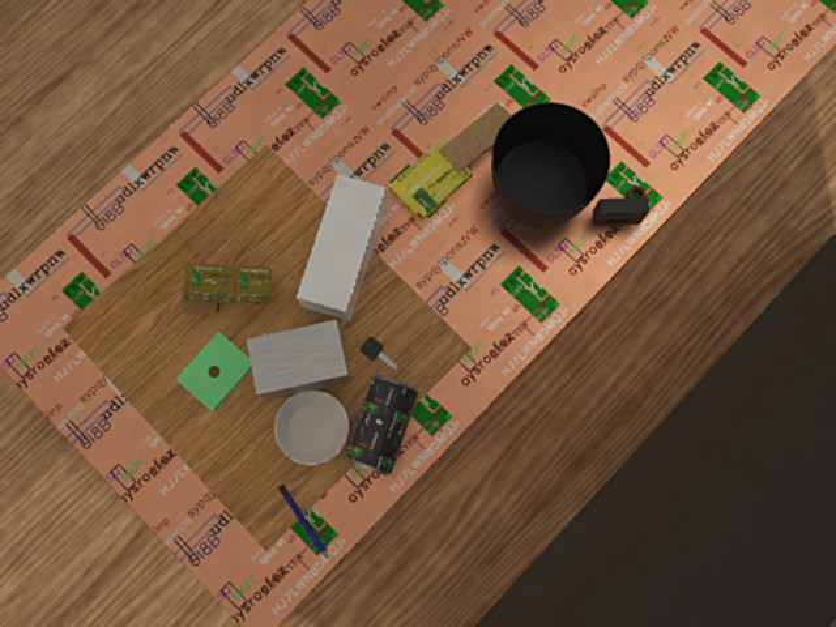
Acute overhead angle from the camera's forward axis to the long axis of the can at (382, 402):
21 degrees
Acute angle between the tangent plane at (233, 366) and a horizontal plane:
0 degrees
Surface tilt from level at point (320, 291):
0 degrees
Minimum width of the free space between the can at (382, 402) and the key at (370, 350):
19 millimeters
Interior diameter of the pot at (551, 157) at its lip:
155 millimeters
